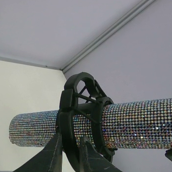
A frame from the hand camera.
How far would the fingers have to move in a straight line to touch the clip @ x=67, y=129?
0.9 cm

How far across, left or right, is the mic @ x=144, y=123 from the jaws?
right 5.6 cm

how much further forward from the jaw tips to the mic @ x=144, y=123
0.8 cm

